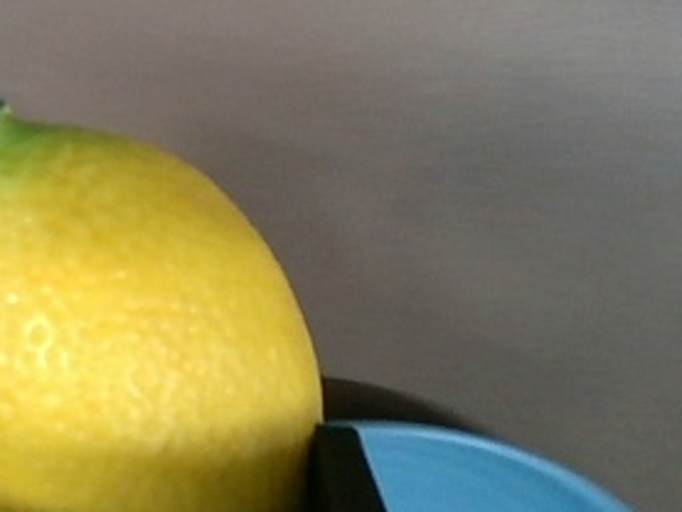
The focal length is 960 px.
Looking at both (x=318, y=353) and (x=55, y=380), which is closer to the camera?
(x=55, y=380)

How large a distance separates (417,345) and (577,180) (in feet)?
0.190

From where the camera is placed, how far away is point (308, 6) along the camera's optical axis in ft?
0.733

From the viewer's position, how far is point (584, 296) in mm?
263

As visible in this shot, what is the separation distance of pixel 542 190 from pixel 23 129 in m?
0.154

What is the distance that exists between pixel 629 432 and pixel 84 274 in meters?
0.196

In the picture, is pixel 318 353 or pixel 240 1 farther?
pixel 318 353

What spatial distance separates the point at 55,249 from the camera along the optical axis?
0.388 feet

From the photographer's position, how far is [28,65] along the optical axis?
8.33 inches

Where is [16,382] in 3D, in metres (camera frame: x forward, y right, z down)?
(0.116, -0.040, 0.016)

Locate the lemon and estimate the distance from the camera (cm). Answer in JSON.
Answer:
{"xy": [104, 370], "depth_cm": 11.7}

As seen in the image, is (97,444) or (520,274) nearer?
(97,444)

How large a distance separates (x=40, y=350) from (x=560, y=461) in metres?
0.189

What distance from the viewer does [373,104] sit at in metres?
0.234

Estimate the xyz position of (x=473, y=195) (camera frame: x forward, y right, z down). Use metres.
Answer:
(0.247, 0.032, -0.016)

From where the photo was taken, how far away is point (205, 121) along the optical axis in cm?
22.5

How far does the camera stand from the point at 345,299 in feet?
0.810

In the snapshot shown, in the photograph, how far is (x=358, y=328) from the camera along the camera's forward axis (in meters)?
0.250
